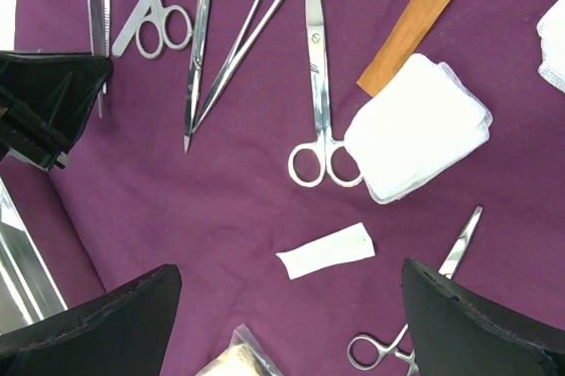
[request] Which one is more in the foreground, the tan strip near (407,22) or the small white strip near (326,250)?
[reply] The tan strip, by the look of it.
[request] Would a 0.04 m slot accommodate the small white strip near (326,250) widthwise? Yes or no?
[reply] yes
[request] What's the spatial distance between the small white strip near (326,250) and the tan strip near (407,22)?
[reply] Around 14.0 cm, point to point.
